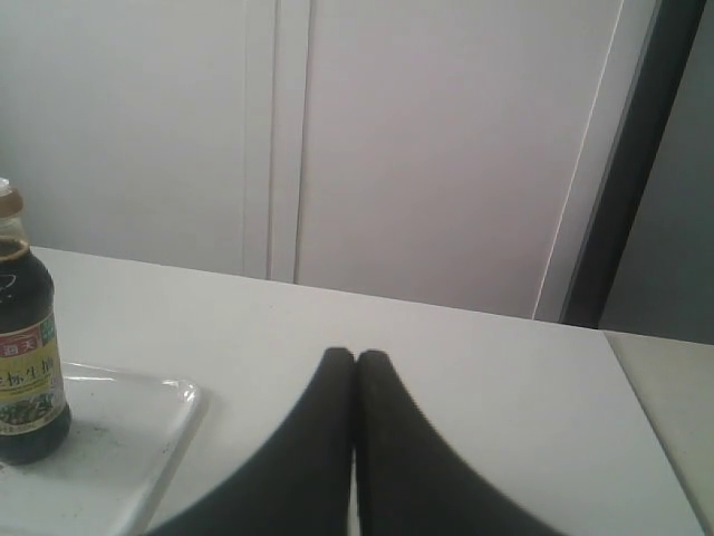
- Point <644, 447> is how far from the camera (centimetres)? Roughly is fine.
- 55 cm
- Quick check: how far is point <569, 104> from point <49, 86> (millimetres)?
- 1029 mm
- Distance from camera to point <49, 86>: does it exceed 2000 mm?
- No
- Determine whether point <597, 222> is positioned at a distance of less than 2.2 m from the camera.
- Yes
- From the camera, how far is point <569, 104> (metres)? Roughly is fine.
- 0.97 m
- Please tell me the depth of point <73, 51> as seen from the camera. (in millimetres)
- 1112 mm
